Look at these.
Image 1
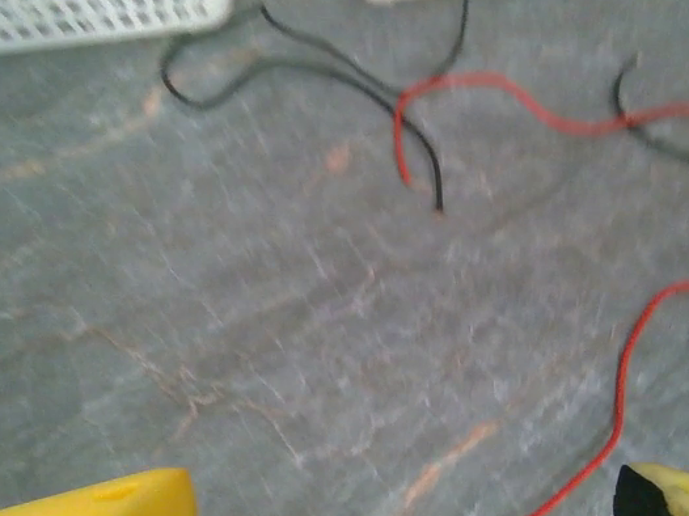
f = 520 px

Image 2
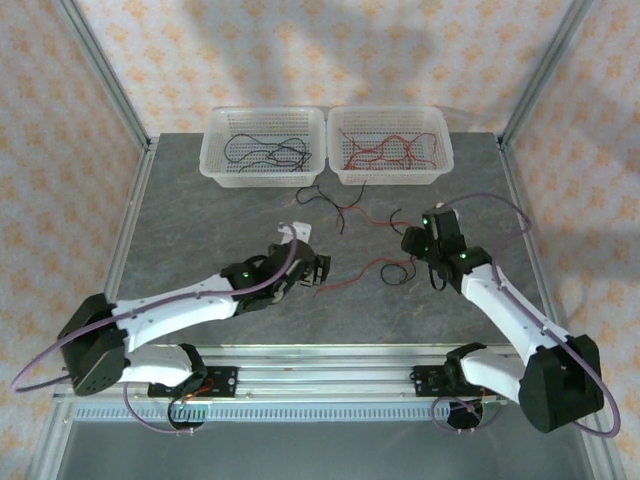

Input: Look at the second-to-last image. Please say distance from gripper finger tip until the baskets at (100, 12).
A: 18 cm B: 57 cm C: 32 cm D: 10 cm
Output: C: 32 cm
